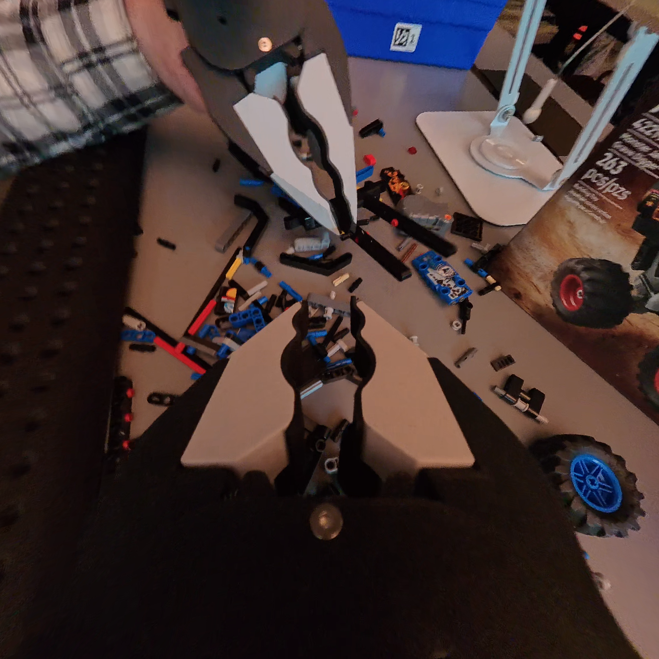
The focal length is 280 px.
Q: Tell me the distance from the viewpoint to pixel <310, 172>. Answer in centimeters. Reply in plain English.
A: Pixel <310, 172> lies at roughly 19 cm from the camera.
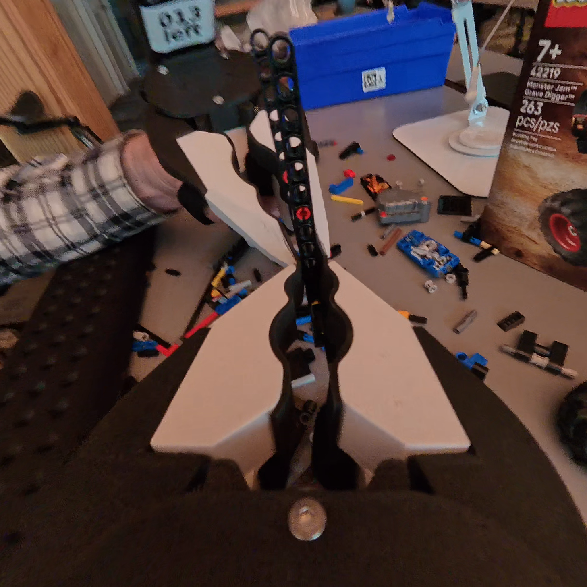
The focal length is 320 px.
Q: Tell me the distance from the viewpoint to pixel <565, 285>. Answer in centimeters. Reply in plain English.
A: Pixel <565, 285> lies at roughly 24 cm from the camera.
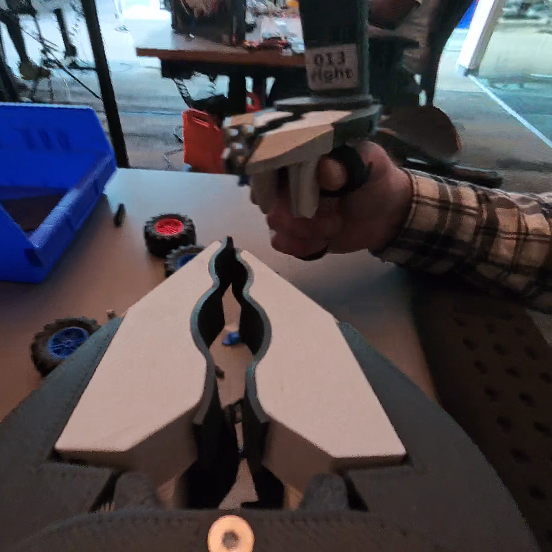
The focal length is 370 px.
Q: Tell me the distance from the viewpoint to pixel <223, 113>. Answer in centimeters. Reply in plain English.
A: Pixel <223, 113> lies at roughly 200 cm from the camera.
